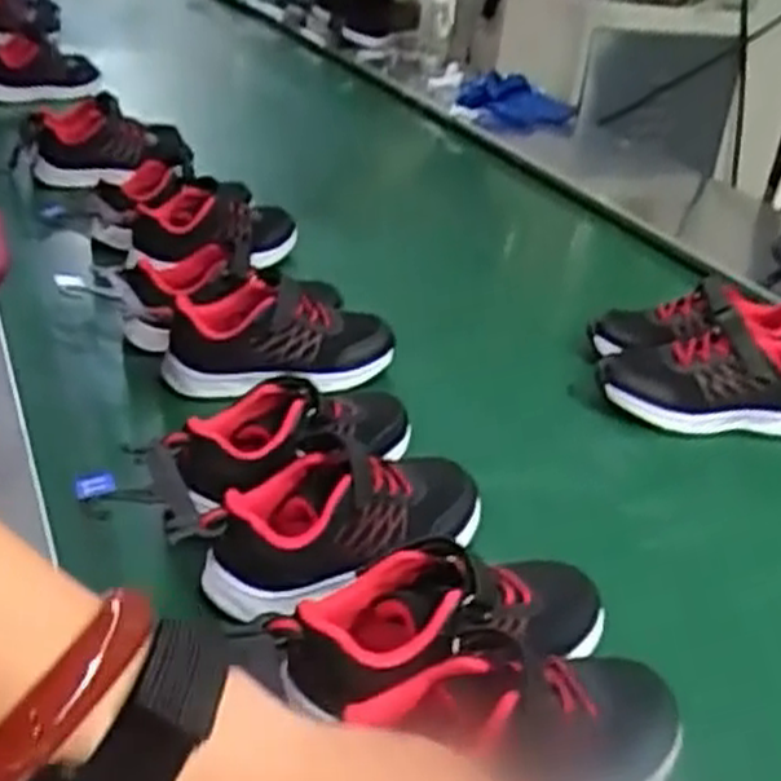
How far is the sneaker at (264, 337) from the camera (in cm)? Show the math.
Edges: (163, 355), (396, 340)
Real size across the view ≈ 19.7 cm
Size in pixels = √((396 − 163)² + (355 − 340)²) = 233 px
Focal length ≈ 1020 px
Distance = focal length × real size ÷ size in pixels = 1020 × 19.7 ÷ 233 = 86.2 cm
